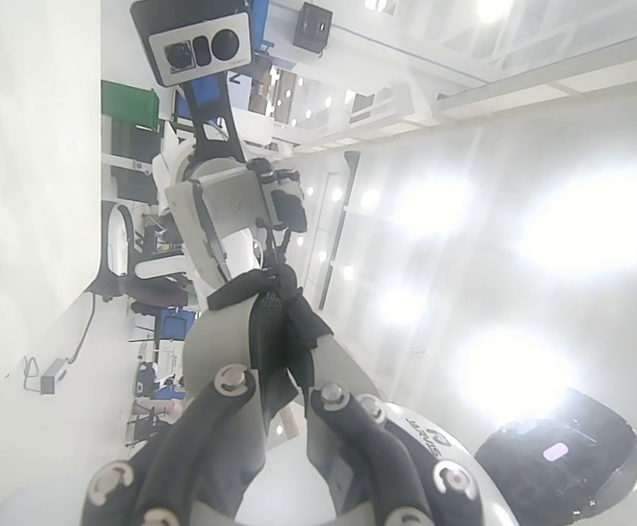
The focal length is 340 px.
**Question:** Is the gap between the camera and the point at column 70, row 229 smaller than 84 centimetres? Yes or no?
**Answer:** yes

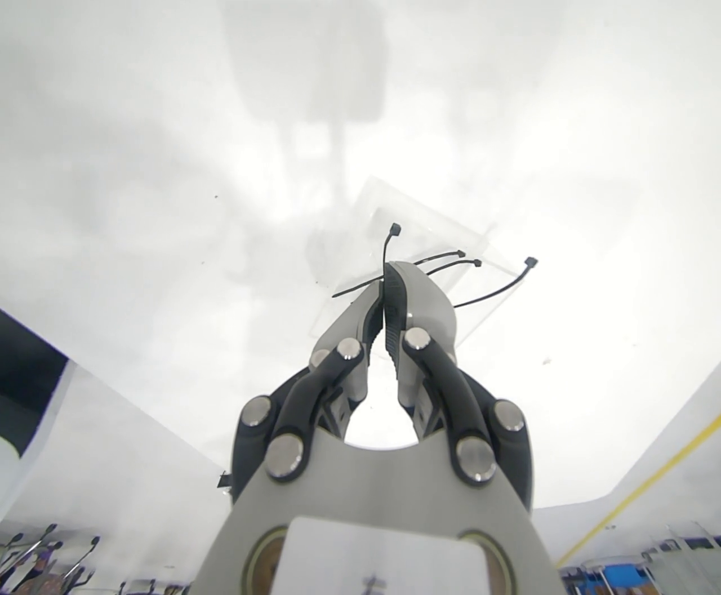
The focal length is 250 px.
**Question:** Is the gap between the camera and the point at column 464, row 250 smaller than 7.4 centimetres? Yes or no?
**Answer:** no

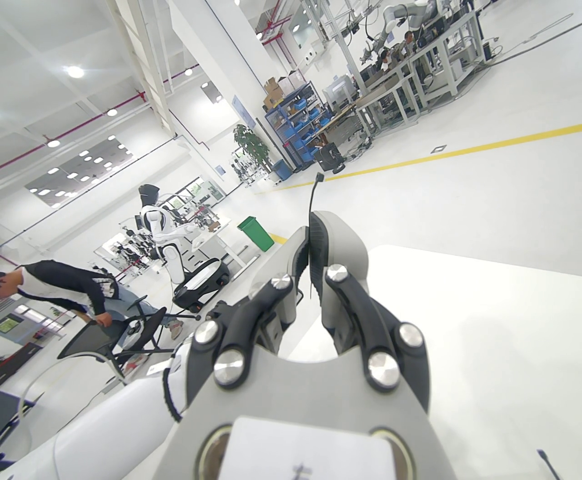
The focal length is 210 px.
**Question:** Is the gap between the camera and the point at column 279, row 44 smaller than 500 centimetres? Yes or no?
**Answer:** no

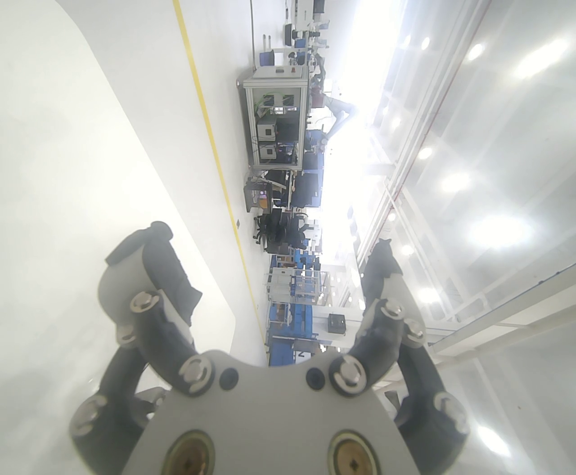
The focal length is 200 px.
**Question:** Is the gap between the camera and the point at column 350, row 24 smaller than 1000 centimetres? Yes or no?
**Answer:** yes

